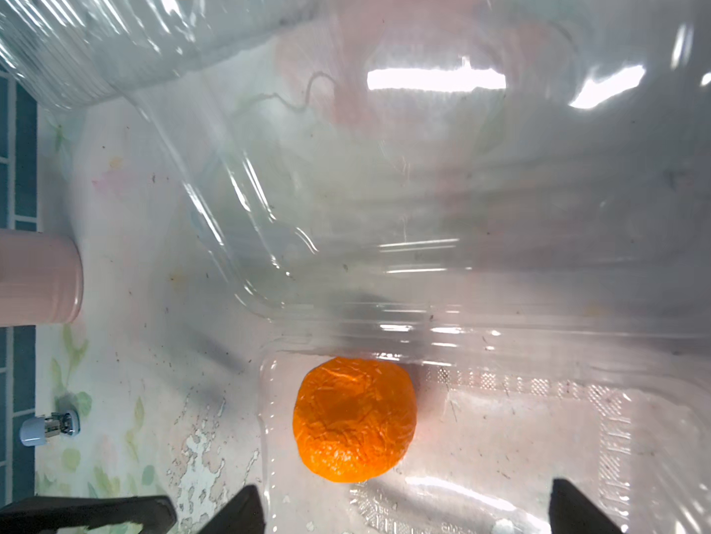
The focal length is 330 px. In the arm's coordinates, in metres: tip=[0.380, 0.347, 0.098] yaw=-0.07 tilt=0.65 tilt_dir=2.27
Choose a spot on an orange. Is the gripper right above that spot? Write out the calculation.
Orange: at (354, 411)
Spot straight below the gripper: (475, 410)
Error right in the picture ≈ -0.034 m
Error up in the picture ≈ 0.010 m
Picture right, in the arm's axes = (cos(yaw), sin(yaw)) = (cos(-0.07), sin(-0.07)) = (0.998, -0.070)
Picture up, in the arm's axes = (-sin(yaw), cos(yaw)) = (0.070, 0.998)
Move = error right * picture right + error up * picture up = -0.034 * (0.998, -0.070) + 0.010 * (0.070, 0.998) = (-0.033, 0.012) m
Target = tip + move = (0.380, 0.347) + (-0.033, 0.012) = (0.347, 0.359) m
Length of the move = sqrt((-0.033)^2 + 0.012^2) = 0.035 m
Lined up (within 0.02 m)? 0.035 >= 0.02, so no
